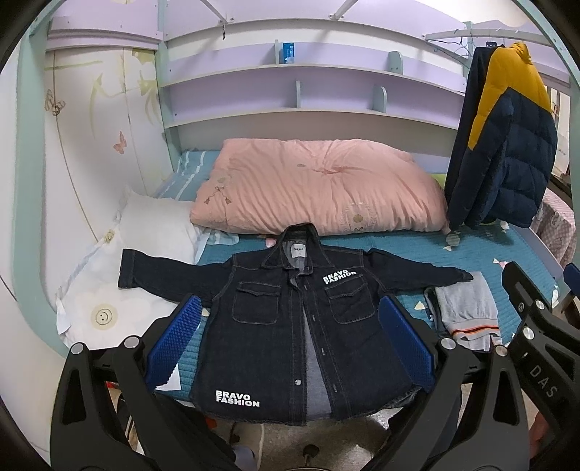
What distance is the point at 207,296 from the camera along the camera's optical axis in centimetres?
57.1

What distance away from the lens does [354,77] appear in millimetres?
937

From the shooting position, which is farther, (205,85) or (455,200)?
(205,85)

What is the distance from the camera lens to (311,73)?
936 mm

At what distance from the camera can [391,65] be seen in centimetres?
86.8

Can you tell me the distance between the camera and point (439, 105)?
96.8 centimetres

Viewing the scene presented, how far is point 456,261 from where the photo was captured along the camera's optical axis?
0.67 metres

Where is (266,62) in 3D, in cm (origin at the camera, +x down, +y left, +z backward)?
(-88.7, 12.5, -89.4)

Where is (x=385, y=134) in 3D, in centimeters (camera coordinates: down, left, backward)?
(-56.9, -53.6, -109.5)

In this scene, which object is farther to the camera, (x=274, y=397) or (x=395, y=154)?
(x=395, y=154)

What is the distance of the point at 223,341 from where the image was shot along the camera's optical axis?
485mm

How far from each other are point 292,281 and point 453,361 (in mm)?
590

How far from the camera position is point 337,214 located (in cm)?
73.5

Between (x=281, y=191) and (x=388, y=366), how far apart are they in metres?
0.62

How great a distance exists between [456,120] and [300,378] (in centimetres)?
160.6

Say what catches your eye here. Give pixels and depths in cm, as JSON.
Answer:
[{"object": "bed", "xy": [471, 253], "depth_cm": 68.9}, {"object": "dark denim jacket", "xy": [290, 319], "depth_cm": 54.6}, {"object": "folded grey garment", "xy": [468, 315], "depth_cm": 44.8}, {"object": "white pillow", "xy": [109, 290], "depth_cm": 46.2}, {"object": "pink duvet", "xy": [319, 188], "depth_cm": 74.7}]

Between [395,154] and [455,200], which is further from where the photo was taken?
[395,154]

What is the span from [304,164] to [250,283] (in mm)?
481
